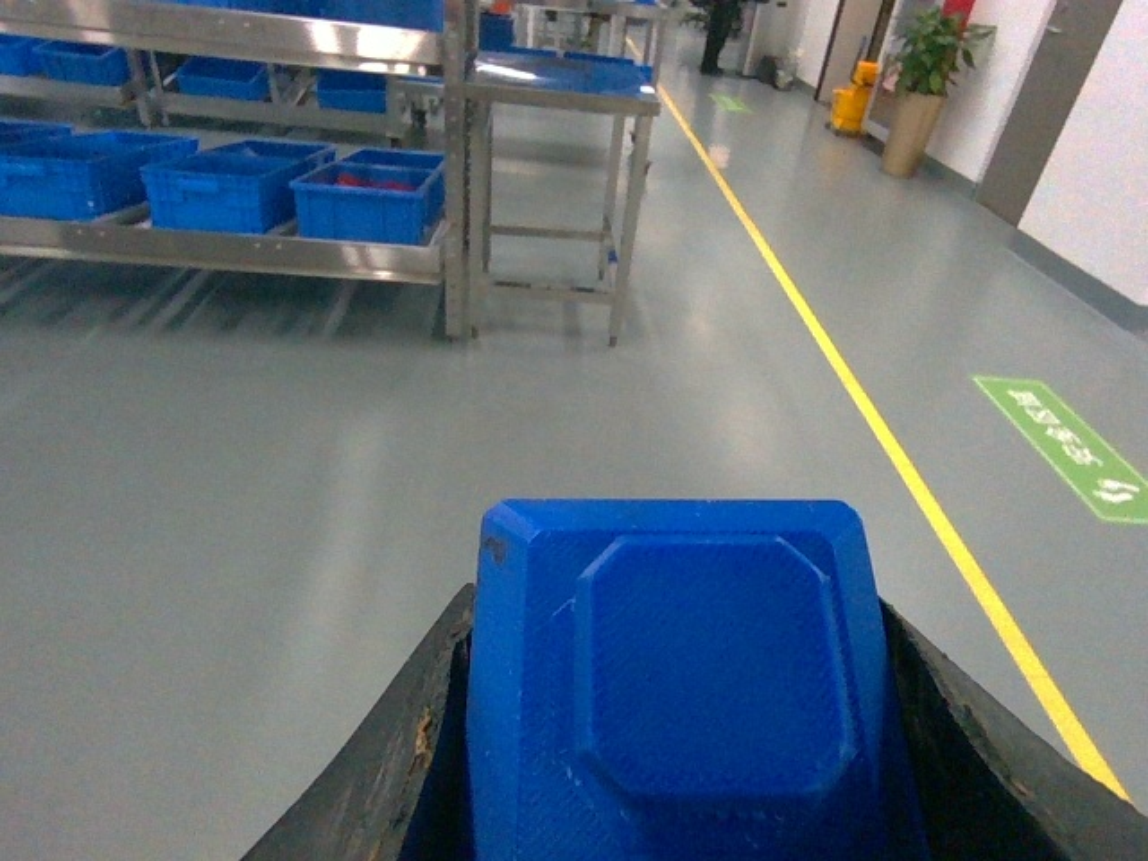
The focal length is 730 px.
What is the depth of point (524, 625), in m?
0.072
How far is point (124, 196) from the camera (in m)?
2.100
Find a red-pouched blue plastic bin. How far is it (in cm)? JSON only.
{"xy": [225, 192], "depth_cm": 196.7}
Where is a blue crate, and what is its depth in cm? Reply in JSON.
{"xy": [332, 210], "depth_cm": 196.6}
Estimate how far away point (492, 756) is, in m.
0.070
